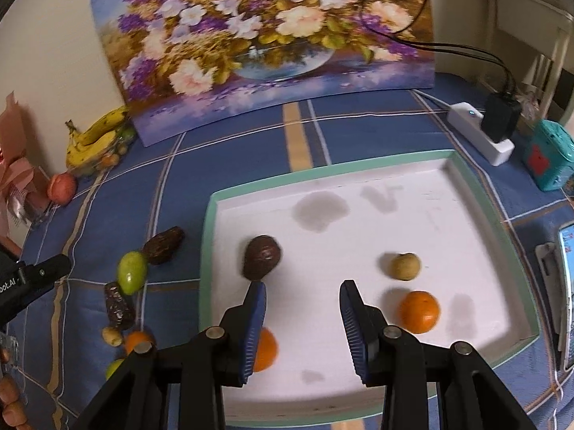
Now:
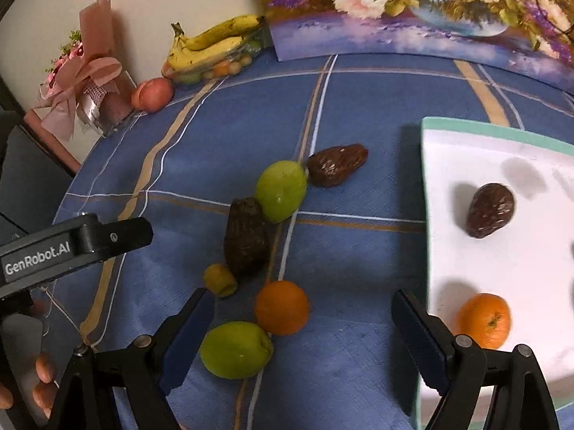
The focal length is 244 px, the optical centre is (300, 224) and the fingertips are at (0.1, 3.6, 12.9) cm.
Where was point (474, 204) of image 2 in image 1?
[243, 258]
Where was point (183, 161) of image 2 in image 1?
[84, 253]
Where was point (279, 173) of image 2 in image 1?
[125, 263]
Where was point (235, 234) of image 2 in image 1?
[111, 305]
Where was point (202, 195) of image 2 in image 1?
[97, 279]
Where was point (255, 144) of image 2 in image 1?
[122, 235]
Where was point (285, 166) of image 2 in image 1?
[129, 257]
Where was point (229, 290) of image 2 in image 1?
[117, 341]
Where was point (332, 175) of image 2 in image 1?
[157, 256]
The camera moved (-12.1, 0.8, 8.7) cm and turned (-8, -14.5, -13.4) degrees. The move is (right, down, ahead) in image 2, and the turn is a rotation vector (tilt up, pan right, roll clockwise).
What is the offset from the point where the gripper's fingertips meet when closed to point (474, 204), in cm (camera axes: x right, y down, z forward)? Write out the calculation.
Same point in image 1: (243, 258)
Lens distortion: too large to triangulate
Depth by eye ≈ 14.1 cm
Right of the camera ≈ 12.3 cm
Down from the camera ≈ -1.4 cm
From the fingertips = (right, down, depth) − fingertips = (12.3, -1.4, 14.1) − (0.1, 3.6, 12.9) = (12.2, -5.0, 1.2) cm
Would the fingertips close on that exact spot? no
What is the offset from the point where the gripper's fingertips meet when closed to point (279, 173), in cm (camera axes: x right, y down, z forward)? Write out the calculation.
Same point in image 1: (125, 263)
Lens distortion: too large to triangulate
Depth by eye ≈ 18.0 cm
Right of the camera = (x − centre x) × depth / focal length = (279 − 300) × 18.0 / 244 = -1.5 cm
Down from the camera = (y − centre y) × depth / focal length = (173 − 224) × 18.0 / 244 = -3.8 cm
From the fingertips = (right, down, depth) − fingertips = (-1.5, -3.8, 18.0) − (0.1, 3.6, 12.9) = (-1.6, -7.4, 5.1) cm
Would the fingertips close on that exact spot? no
